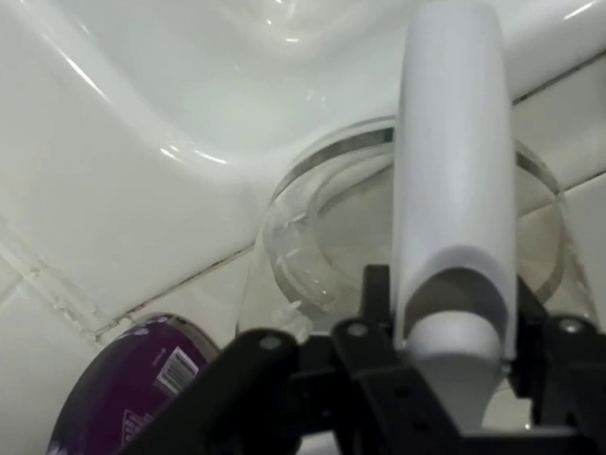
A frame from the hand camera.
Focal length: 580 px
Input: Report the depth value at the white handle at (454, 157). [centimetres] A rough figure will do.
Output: 14 centimetres
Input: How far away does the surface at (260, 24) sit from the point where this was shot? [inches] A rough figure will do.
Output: 18 inches
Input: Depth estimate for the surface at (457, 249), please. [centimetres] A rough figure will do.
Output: 14 centimetres
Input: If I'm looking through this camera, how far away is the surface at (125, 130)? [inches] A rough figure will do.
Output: 12 inches
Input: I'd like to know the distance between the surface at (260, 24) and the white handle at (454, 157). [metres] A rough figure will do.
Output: 0.34 metres
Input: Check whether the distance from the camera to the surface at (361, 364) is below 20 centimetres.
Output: Yes
